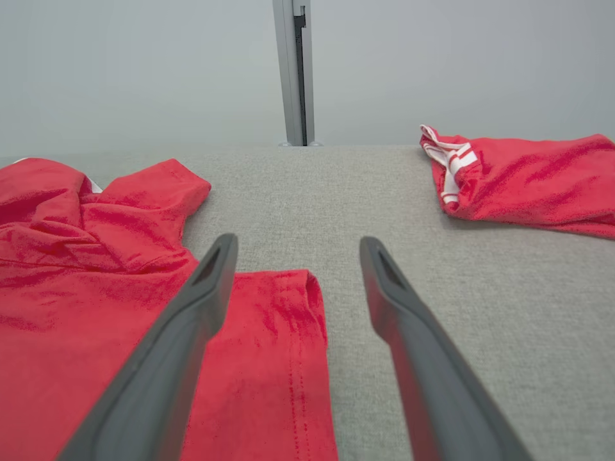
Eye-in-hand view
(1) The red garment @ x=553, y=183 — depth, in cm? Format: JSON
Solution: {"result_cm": 25.4}
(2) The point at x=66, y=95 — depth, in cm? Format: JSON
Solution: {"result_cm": 70.8}
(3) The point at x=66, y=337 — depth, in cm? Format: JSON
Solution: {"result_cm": 18.3}
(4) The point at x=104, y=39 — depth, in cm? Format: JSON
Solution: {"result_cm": 62.2}
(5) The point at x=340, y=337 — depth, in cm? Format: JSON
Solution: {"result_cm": 18.2}
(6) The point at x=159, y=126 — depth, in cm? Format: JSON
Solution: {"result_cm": 72.8}
